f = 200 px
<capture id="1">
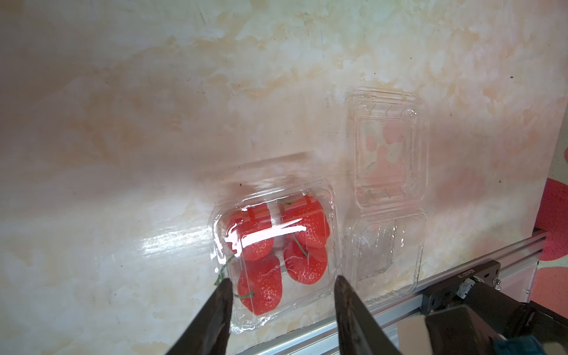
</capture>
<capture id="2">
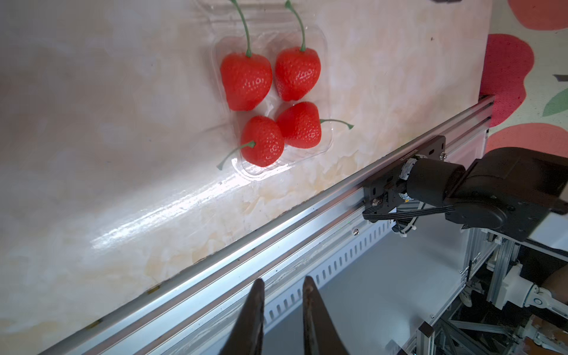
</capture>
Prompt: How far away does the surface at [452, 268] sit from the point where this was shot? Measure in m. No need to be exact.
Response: 0.56m

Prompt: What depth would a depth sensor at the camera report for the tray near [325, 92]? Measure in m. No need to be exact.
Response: 0.21m

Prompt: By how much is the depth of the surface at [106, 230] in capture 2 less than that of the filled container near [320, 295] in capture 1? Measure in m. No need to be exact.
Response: 0.08m

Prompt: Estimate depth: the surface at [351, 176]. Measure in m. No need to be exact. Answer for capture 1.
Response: 0.21m

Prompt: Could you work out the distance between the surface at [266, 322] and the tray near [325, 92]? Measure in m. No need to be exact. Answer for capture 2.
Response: 0.27m

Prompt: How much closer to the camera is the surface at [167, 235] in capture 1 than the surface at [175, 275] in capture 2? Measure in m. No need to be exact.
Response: 0.03m

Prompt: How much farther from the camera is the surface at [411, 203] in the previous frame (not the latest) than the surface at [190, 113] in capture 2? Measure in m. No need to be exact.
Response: 0.10m

